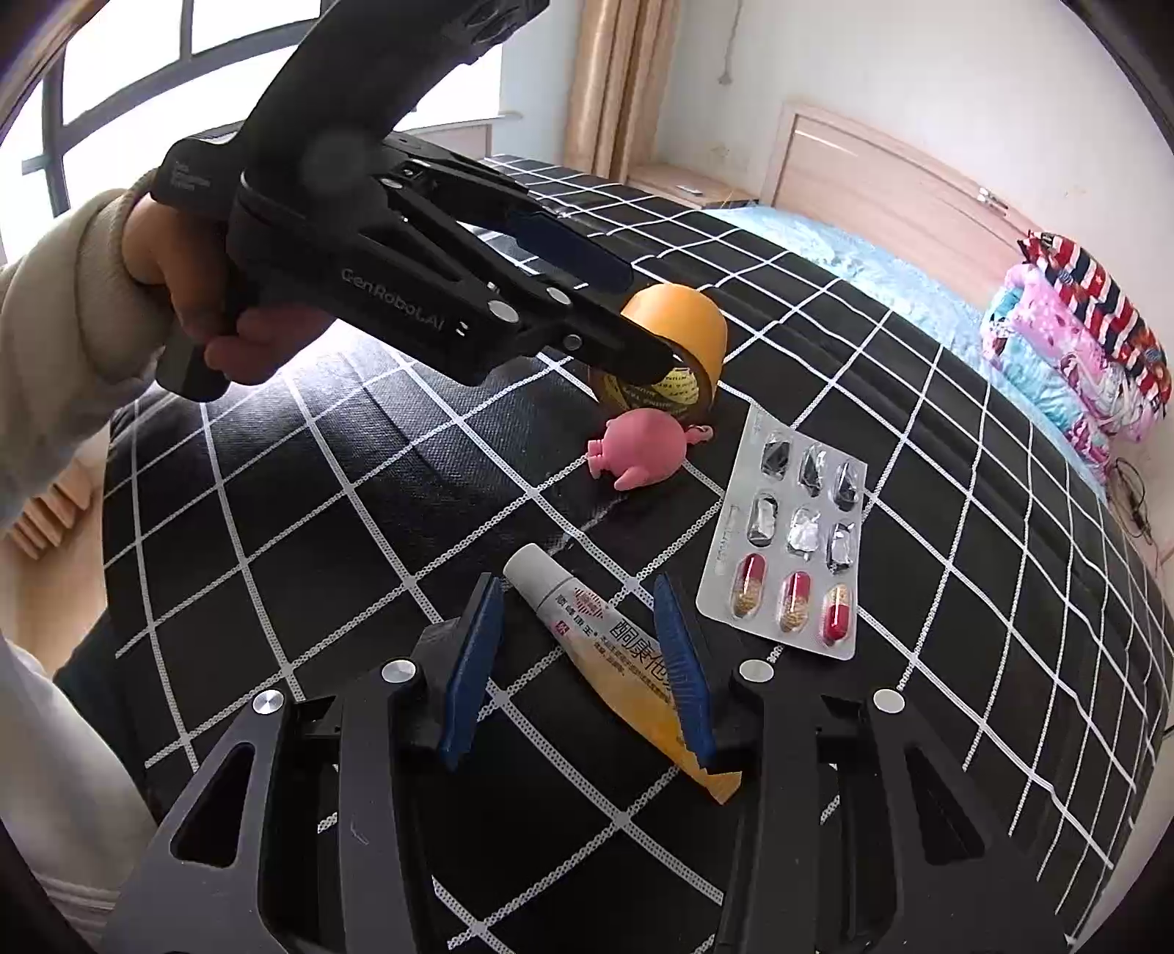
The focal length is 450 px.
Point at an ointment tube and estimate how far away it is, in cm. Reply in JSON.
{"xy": [610, 646], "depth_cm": 11.8}
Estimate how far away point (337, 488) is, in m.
0.153
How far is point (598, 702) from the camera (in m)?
0.116
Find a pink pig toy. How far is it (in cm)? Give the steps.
Pixel: (643, 448)
Endpoints: (615, 416), (674, 473)
Size in the image = √((674 - 615)² + (473 - 416)²) = 82 px
Physical size ≈ 2.8 cm
Distance from the camera = focal length × physical size / size in the image = 450 × 2.8 / 82 = 15.4 cm
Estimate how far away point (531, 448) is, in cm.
17.0
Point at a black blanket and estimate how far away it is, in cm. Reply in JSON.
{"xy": [918, 412], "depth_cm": 20.1}
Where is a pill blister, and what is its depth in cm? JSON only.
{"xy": [789, 544], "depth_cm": 14.7}
